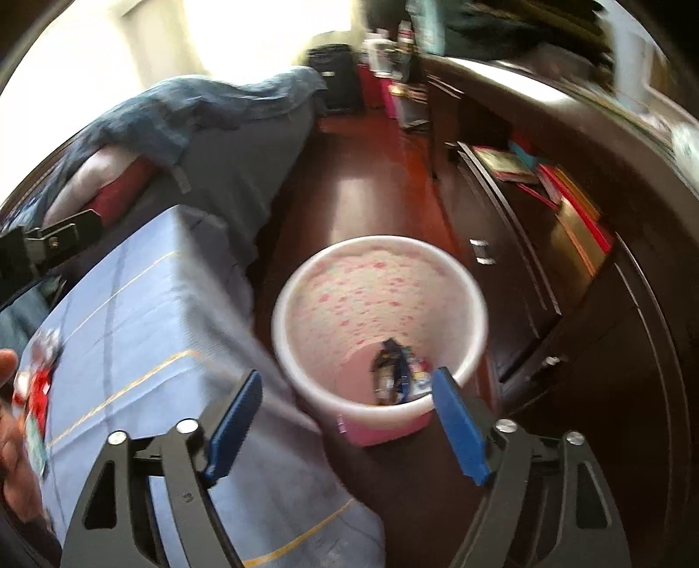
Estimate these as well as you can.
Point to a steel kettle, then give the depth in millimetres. I can't tell, because I don't see any steel kettle.
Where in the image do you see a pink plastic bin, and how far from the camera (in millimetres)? (380, 302), 427 mm
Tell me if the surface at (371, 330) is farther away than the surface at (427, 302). Yep
